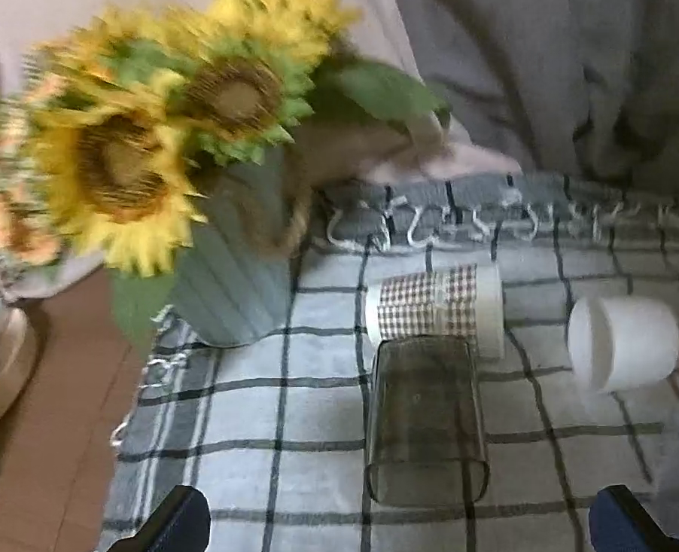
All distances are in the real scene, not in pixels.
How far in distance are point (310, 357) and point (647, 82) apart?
0.476 meters

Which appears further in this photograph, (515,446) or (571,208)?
(571,208)

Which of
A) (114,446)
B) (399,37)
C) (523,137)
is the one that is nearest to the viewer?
(114,446)

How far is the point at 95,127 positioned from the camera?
186 mm

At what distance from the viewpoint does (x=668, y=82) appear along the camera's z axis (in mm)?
395

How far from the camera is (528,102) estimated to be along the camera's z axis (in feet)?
1.314

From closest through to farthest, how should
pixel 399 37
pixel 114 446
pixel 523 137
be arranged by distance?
pixel 114 446
pixel 399 37
pixel 523 137

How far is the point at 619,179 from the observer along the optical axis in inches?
18.54

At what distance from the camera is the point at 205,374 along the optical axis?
34.8 centimetres

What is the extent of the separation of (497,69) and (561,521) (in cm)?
38.6

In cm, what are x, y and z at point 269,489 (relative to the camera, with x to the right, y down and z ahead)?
(-4.7, 13.0, 26.3)

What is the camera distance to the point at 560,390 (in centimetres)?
28.8

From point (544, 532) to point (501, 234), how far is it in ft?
0.998

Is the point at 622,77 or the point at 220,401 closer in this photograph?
the point at 220,401

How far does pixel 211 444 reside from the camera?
0.969 ft

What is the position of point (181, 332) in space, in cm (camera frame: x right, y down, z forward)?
(-14.1, 4.5, 39.0)

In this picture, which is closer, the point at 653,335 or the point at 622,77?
the point at 653,335

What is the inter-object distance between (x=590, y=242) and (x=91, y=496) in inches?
19.61

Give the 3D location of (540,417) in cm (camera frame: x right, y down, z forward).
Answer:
(13.3, 9.2, 27.6)

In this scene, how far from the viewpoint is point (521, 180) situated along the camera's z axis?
0.479 meters

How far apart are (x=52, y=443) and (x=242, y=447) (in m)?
0.182

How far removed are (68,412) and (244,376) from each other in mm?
169

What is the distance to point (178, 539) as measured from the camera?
8.4 cm
